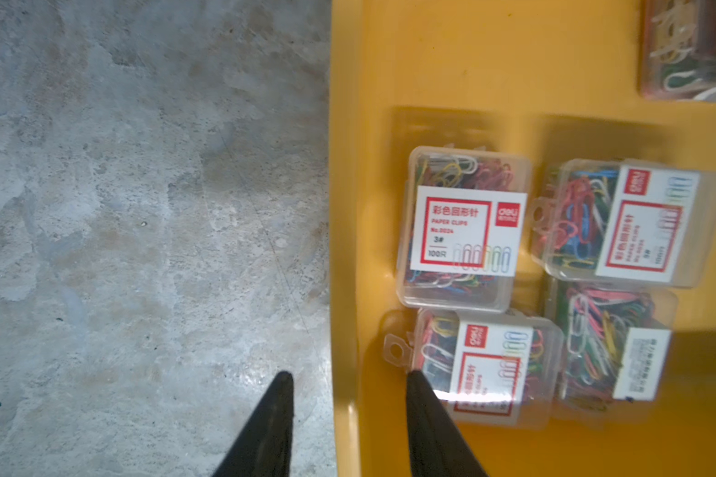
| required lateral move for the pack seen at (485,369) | right |
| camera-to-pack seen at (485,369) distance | 146mm |
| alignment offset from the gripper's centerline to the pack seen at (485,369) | right 65mm; down 42mm |
